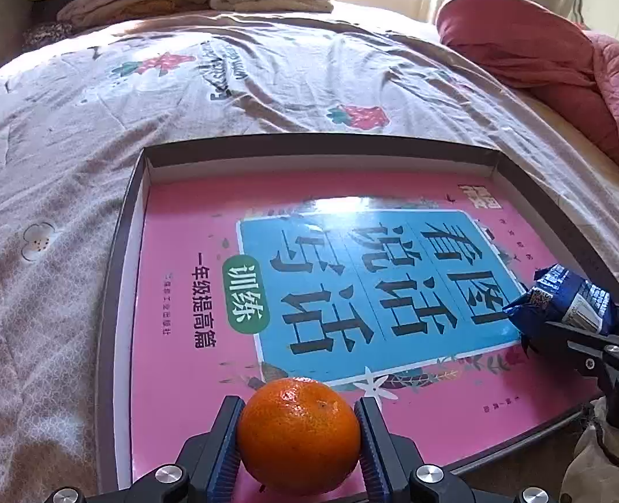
Comparing how far the spot at pixel column 566, row 356 and the spot at pixel column 42, row 486 are from the camera, the farther is the spot at pixel column 566, row 356.
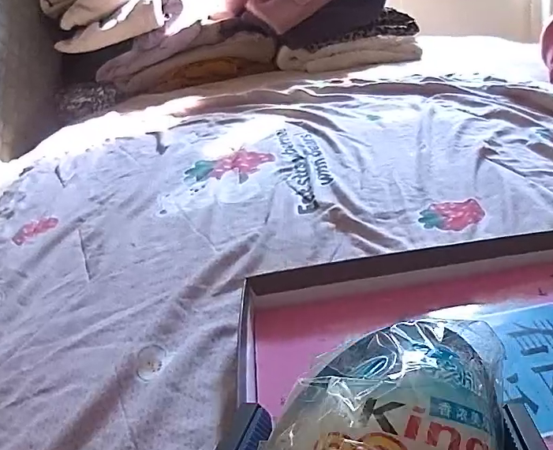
Comparing how far the spot at pixel column 467, row 74 and the spot at pixel column 465, row 286 are from the camera, the farther is the spot at pixel column 467, row 74.
